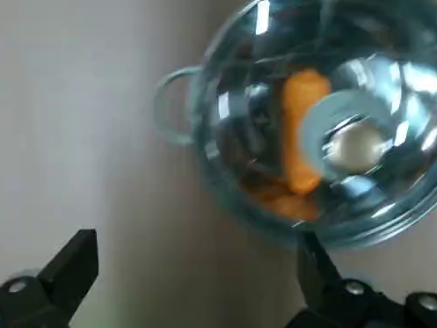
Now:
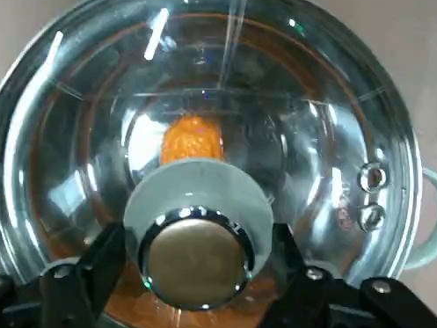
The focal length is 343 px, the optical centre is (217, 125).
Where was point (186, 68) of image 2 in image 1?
[291, 45]
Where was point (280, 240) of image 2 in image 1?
on the gripper
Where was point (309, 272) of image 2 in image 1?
on the gripper
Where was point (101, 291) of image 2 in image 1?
on the gripper
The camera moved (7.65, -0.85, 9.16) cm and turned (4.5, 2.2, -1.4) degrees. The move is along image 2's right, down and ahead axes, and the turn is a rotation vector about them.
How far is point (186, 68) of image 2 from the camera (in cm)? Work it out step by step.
In image 1: (291, 45)
Lens distortion: small
Corrected for the turn = (291, 45) rotated by (-4.5, -2.2, 1.4) degrees = (278, 75)
Shift in x = 278 - 186 = 92 px
Pixels from centre = 278 - 217 = 61 px
Depth = (focal length * move right - pixels from centre * move ahead) / shift = (343 * 7.65 - 61 * 9.16) / 92 = (2623.95 - 558.76) / 92 = 2065.19 / 92 = 22.4 cm
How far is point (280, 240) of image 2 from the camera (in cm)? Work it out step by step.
In image 1: it moves with the camera, so can't triangulate
Estimated depth ≈ 12.6 cm
